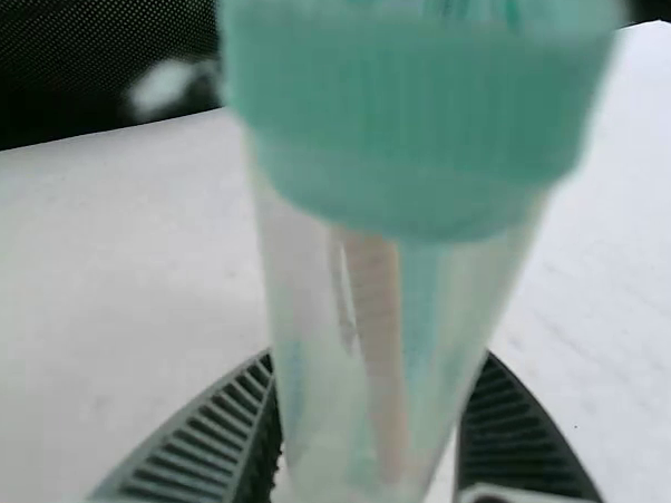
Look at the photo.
Going by depth from the camera, is the surface at [6, 86] the nearer one relative to the surface at [9, 258]? no
The surface at [658, 191] from the surface at [39, 5], distance? No need to be exact. Answer in a sentence. A string stretched from the surface at [658, 191] to the surface at [39, 5] would measure 466 millimeters.
I'm trying to tell which is farther from the camera, the surface at [224, 290] or the surface at [40, 49]. Answer in a sentence. When the surface at [224, 290] and the surface at [40, 49] are compared by camera distance, the farther is the surface at [40, 49].
closest to cam between the surface at [39, 5] and the surface at [15, 447]? Answer in a sentence. Between the surface at [39, 5] and the surface at [15, 447], the one that comes first in depth is the surface at [15, 447].
Work out how far the surface at [658, 191] is from the camera's viewpoint. No need to be exact. Answer in a sentence. In camera coordinates, the surface at [658, 191] has a depth of 354 millimeters.
So how far is the surface at [6, 86] from the surface at [9, 258]? No need to be exact. Answer in a sentence. Between the surface at [6, 86] and the surface at [9, 258], the distance is 175 millimeters.
